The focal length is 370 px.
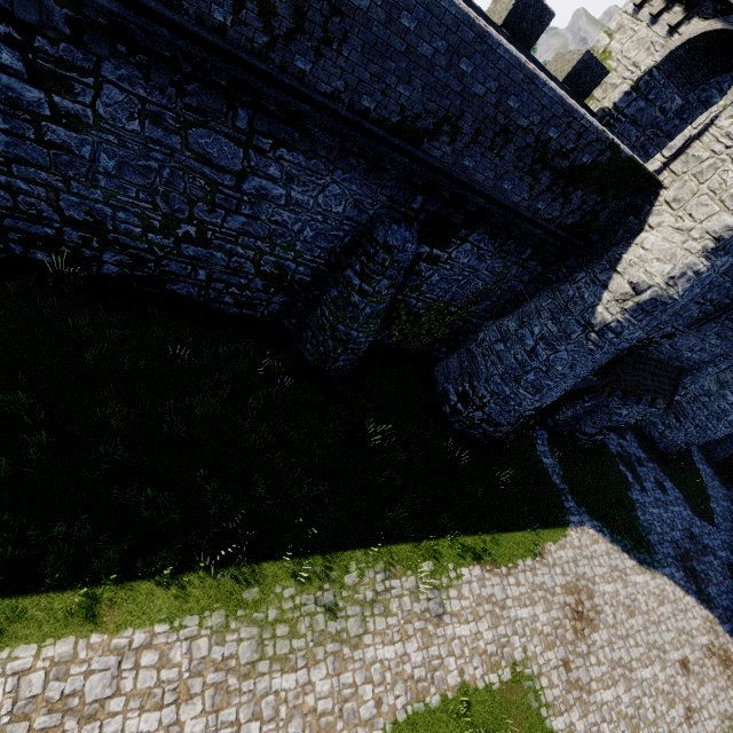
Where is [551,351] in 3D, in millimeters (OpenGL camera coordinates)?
(6462, 540, -12805)

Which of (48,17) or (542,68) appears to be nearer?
(48,17)

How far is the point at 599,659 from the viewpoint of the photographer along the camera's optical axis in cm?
1299

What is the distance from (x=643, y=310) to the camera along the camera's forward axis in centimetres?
1105

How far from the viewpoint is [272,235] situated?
35.6ft

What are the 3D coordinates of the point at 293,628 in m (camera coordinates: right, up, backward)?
(-1.78, -6.39, -8.95)

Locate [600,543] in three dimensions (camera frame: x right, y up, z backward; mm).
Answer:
(10674, -8064, -16703)

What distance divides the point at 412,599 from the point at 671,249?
493 inches

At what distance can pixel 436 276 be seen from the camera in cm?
1344

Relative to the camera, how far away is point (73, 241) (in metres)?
10.0

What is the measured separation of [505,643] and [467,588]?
6.16ft

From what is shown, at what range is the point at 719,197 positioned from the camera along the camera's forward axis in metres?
9.79

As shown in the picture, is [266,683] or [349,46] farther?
[266,683]

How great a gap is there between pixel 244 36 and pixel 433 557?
14.0 meters

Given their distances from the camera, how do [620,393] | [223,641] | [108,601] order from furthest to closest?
[620,393], [223,641], [108,601]

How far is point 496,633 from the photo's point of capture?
11516mm

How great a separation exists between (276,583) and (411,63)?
40.1ft

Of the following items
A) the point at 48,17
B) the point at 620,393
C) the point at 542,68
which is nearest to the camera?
the point at 48,17

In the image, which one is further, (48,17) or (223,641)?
(223,641)

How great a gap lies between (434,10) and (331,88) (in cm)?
229

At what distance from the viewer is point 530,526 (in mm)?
14984

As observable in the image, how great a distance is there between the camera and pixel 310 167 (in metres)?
9.36

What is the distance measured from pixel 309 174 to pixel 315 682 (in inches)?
489
